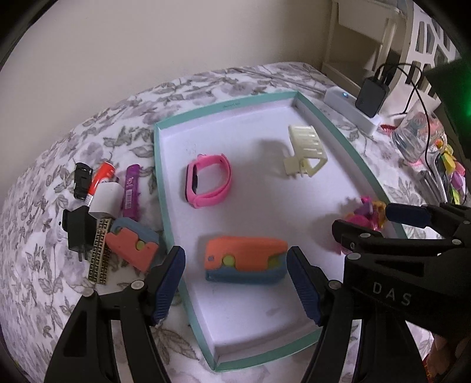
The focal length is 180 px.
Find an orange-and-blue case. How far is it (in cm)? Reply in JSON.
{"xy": [245, 262], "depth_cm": 14.1}
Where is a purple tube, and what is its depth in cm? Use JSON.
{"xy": [131, 191], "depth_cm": 19.5}
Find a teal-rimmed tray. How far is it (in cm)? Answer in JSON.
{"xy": [161, 188], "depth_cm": 17.3}
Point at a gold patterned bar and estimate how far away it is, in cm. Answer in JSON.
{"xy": [99, 253], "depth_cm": 15.6}
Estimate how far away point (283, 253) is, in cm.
14.3
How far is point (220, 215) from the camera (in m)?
0.182
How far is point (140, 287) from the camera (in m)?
0.071
